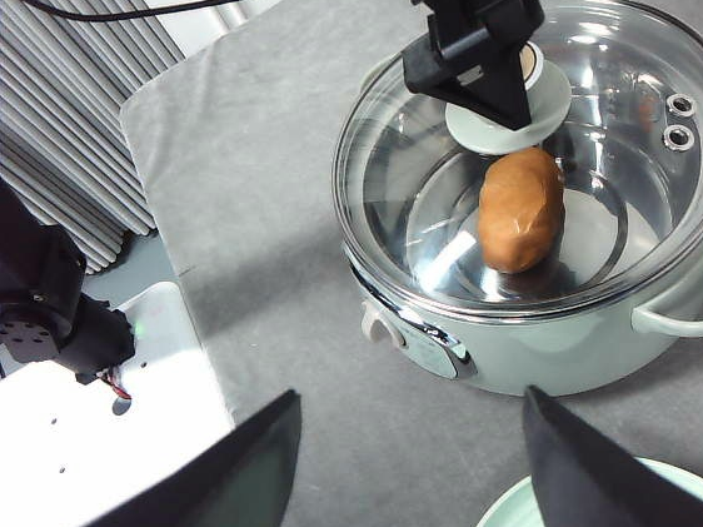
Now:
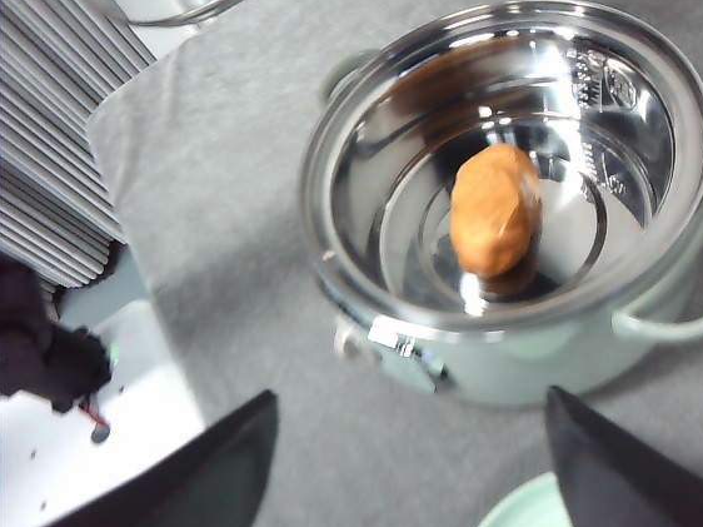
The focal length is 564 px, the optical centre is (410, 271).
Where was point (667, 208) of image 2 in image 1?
[690, 213]
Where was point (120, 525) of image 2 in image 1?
on the gripper
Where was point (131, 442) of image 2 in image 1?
[153, 416]
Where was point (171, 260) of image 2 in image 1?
[199, 245]
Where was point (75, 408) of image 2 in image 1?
[98, 380]
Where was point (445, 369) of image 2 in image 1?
[467, 356]
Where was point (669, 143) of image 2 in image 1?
[696, 155]
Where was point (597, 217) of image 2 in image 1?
[618, 221]
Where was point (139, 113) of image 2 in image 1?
[173, 103]
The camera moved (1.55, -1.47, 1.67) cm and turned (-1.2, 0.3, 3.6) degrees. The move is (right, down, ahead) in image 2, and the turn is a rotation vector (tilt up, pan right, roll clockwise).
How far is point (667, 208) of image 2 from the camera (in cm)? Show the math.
Same point in image 1: (690, 213)
Lens distortion: small
Without the rotation = (690, 213) rotated by (1.2, -0.3, -3.6) degrees = (683, 184)
Disparity in y = 184 − 208 = -24 px
Pixels from centre = 184 − 271 = -87 px
Depth = (focal length × move down − pixels from centre × move ahead) / disparity = (564 × (-1.47) − (-87) × 1.67) / (-24) = (-829.08 − (-145.29)) / (-24) = -683.79 / (-24) = 28.5 cm
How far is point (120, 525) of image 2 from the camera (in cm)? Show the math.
Same point in image 1: it moves with the camera, so can't triangulate
Depth ≈ 7.3 cm
